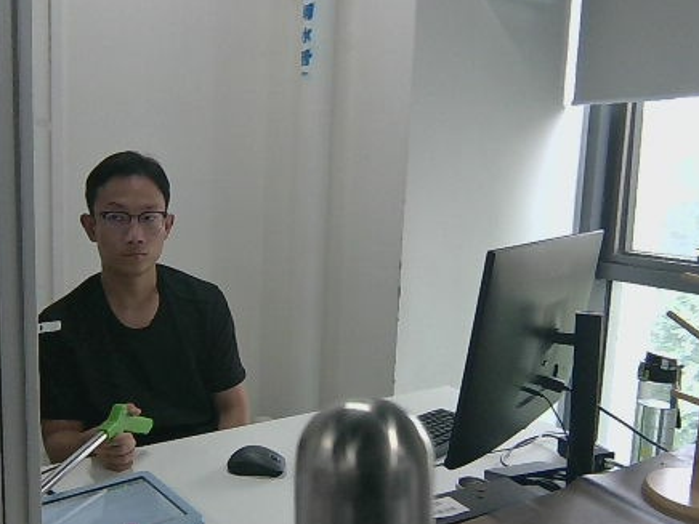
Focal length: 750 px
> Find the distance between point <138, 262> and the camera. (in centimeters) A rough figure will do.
163 cm
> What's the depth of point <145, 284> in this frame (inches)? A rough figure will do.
66 in
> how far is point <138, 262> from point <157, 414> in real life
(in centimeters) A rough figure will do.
35 cm
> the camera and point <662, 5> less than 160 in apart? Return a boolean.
true
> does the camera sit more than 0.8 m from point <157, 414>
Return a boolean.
true
